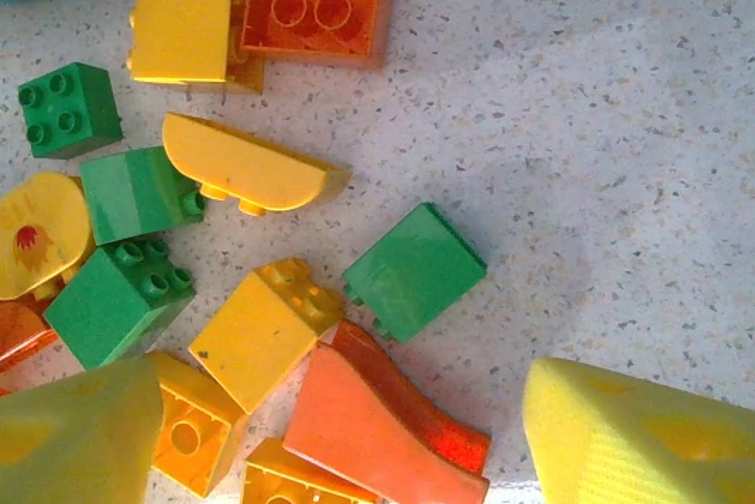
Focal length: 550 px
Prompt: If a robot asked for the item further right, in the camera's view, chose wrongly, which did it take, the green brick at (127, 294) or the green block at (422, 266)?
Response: The green brick.

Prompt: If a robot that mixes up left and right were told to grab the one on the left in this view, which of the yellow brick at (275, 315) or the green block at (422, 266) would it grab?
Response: The green block.

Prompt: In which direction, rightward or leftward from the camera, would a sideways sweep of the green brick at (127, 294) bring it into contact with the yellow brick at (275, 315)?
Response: Rightward.

